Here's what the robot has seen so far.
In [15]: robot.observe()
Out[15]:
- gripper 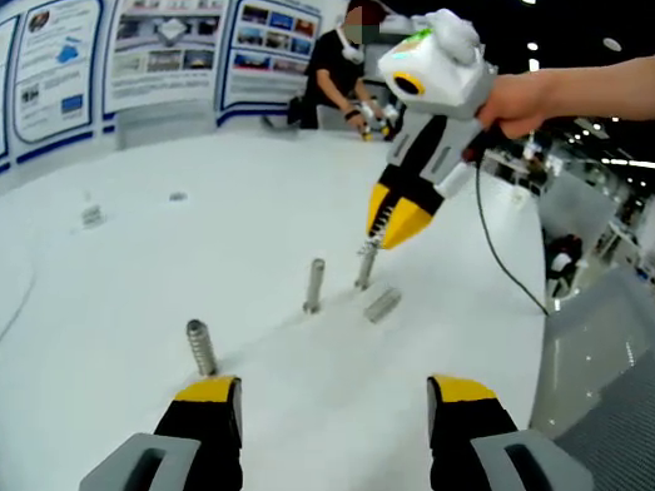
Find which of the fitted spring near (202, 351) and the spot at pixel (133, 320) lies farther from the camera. the spot at pixel (133, 320)
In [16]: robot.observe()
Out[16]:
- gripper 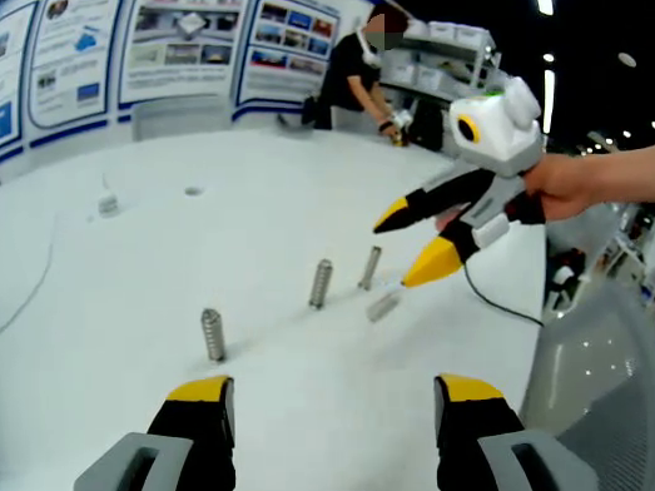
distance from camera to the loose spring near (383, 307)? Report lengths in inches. 11.3 inches
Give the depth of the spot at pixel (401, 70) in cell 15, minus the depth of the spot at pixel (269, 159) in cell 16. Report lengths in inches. -21.4 inches
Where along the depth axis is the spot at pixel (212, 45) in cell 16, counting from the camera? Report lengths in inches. 58.7 inches
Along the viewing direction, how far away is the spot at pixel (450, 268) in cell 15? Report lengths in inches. 14.5 inches
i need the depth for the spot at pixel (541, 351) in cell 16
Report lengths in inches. 10.9 inches
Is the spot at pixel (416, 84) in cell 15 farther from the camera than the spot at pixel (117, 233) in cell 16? nope
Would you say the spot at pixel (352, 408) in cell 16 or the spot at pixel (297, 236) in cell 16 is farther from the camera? the spot at pixel (297, 236) in cell 16
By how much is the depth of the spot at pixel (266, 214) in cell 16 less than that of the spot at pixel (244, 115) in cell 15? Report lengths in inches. 67.1 inches
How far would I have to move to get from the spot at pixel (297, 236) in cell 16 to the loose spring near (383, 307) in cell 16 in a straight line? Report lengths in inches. 6.7 inches
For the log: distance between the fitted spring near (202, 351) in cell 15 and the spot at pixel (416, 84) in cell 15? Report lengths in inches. 9.4 inches
